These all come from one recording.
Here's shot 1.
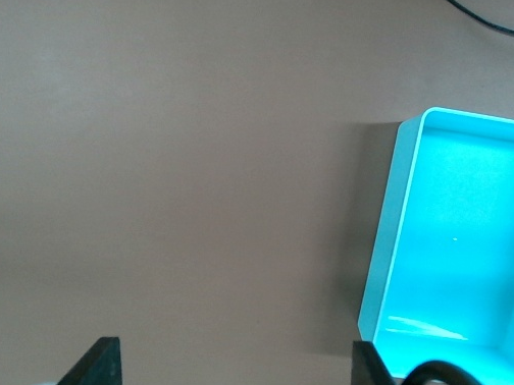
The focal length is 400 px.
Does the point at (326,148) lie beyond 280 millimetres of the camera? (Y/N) Y
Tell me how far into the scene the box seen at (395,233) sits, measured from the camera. 454 millimetres
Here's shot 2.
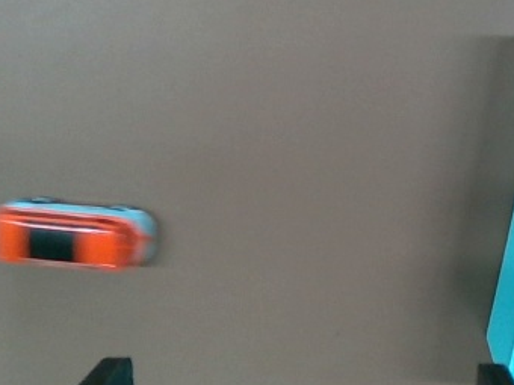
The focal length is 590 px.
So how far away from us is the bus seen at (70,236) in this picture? 535 millimetres
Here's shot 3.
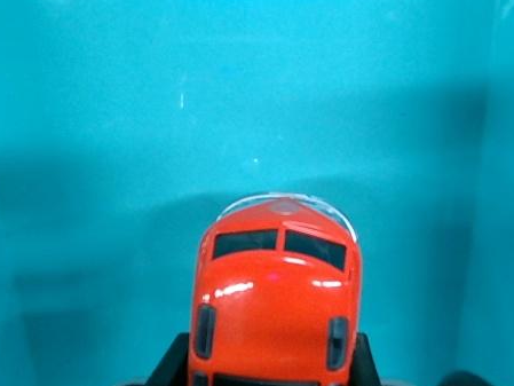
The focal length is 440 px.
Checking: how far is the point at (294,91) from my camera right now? 195 millimetres
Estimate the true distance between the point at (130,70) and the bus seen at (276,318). 124 millimetres
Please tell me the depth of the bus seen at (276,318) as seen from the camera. 114 millimetres
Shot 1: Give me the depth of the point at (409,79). 518 millimetres
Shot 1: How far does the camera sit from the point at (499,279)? 551 millimetres
